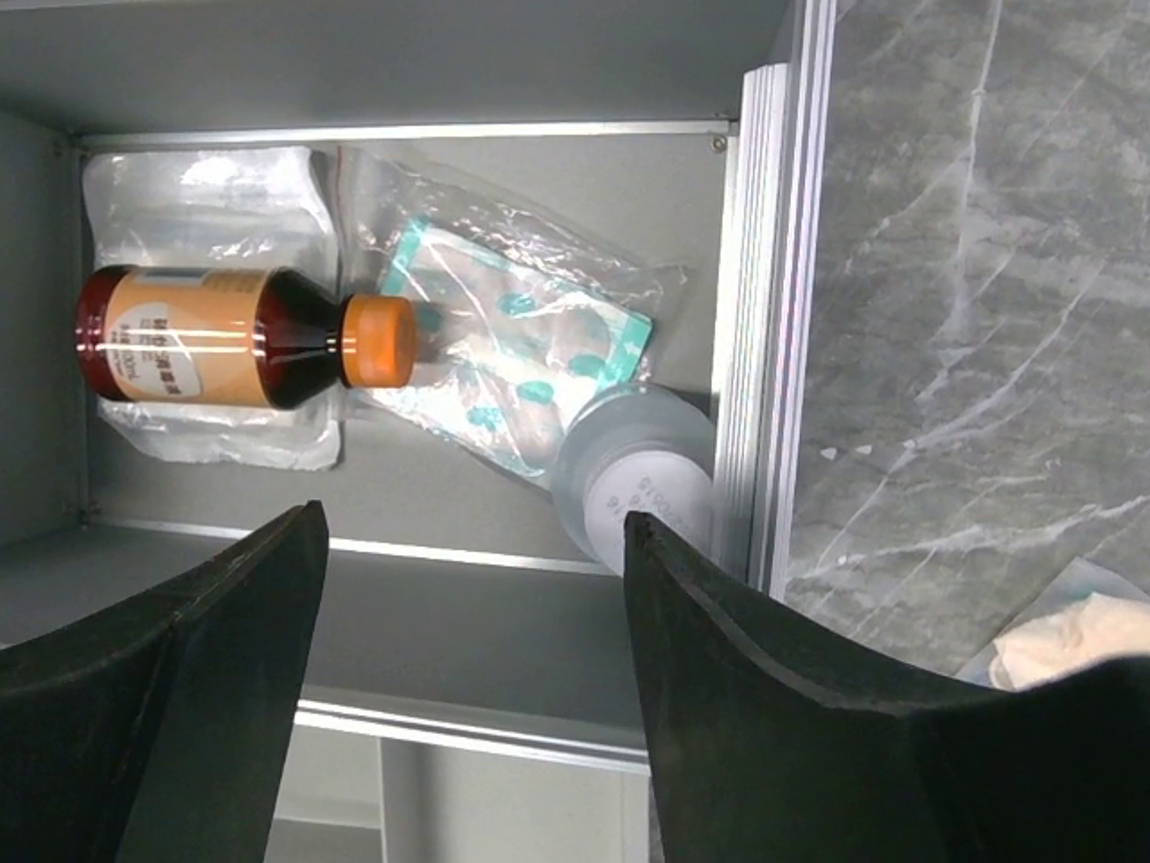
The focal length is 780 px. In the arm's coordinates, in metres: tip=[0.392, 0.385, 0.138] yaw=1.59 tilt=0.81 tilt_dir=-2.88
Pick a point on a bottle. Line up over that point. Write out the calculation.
Bottle: at (196, 337)
Spot straight below the gripper: (568, 455)
Error right in the picture ≈ -0.101 m
Error up in the picture ≈ 0.038 m
Picture right, in the arm's axes = (cos(yaw), sin(yaw)) = (cos(1.59), sin(1.59)) = (-0.019, 1.000)
Picture up, in the arm's axes = (-sin(yaw), cos(yaw)) = (-1.000, -0.019)
Move = error right * picture right + error up * picture up = -0.101 * (-0.019, 1.000) + 0.038 * (-1.000, -0.019) = (-0.036, -0.102) m
New position = tip + move = (0.392, 0.385) + (-0.036, -0.102) = (0.356, 0.283) m
Distance to move = sqrt((-0.036)^2 + (-0.102)^2) = 0.108 m
Lined up to begin with (within 0.02 m)? 0.108 >= 0.02, so no
